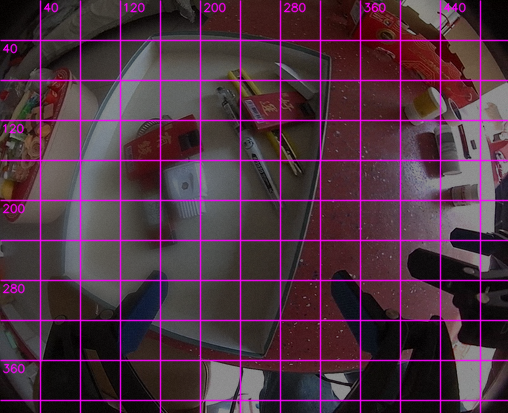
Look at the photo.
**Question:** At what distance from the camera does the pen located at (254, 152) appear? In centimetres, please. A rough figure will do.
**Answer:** 15

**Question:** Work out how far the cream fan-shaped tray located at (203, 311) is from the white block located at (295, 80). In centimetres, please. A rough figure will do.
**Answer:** 23

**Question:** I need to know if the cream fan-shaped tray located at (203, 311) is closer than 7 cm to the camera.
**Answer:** no

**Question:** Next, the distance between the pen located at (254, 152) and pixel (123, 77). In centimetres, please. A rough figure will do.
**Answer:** 17

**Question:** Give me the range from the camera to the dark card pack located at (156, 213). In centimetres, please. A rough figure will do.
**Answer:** 14

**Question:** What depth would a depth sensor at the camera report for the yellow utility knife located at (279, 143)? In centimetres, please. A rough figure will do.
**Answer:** 16

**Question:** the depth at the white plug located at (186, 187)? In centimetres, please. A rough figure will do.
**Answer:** 14

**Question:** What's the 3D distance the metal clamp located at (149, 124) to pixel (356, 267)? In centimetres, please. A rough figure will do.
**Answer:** 24

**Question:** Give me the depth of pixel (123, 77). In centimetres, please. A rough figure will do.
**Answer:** 13

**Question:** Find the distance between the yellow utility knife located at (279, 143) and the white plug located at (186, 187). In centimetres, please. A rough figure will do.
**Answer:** 8

